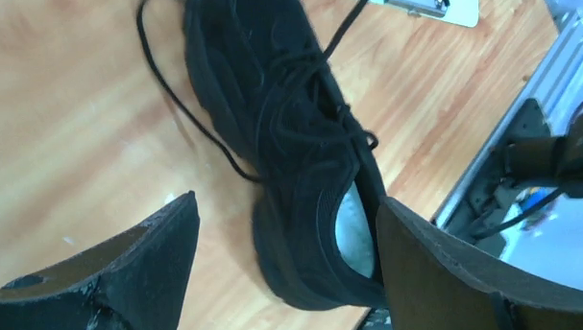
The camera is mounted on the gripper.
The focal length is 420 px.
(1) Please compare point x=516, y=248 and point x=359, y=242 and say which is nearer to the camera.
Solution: point x=359, y=242
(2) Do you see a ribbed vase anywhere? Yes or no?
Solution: no
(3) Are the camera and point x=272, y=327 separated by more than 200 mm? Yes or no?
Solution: yes
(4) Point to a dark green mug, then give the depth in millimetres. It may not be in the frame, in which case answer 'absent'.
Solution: absent
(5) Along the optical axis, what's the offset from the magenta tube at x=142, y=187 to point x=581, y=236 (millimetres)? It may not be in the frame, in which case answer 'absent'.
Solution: absent
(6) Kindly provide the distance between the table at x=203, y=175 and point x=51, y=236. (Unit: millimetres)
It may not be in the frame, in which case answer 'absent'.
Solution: approx. 108 mm
